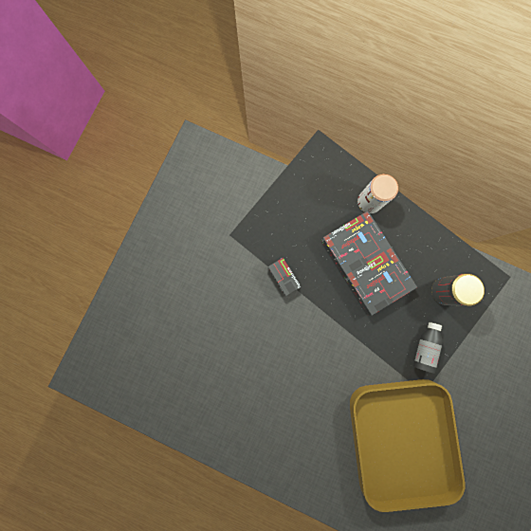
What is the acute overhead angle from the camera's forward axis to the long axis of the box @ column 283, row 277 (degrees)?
29 deg
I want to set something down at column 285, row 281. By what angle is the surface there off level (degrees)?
1 deg
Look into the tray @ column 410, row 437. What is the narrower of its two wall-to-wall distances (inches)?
9.1 inches
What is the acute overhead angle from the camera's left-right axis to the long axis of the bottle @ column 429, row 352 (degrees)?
73 deg
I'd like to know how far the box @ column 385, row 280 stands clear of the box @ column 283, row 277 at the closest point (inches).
4.5 inches
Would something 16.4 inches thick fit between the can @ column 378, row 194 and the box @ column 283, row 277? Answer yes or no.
no
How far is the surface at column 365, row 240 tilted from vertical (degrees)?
90 deg
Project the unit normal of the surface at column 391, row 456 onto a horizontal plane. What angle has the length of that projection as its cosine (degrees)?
90 deg
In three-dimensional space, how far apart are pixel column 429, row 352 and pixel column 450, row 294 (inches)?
6.0 inches
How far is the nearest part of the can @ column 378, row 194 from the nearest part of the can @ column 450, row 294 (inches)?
9.3 inches
